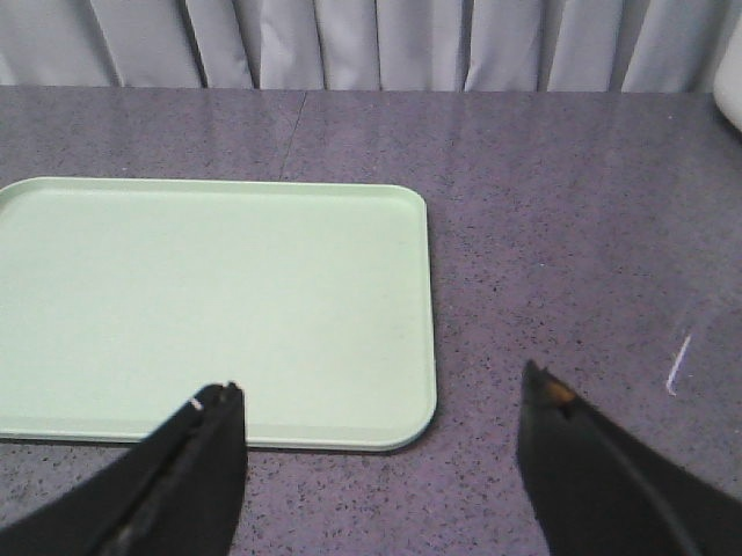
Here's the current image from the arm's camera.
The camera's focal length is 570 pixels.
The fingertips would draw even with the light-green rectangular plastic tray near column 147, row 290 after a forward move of 0.286 metres.
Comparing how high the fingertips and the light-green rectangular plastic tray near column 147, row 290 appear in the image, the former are lower.
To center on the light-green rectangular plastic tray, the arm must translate left.
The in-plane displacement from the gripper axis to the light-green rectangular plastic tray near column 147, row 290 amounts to 0.165 metres left and 0.093 metres down.
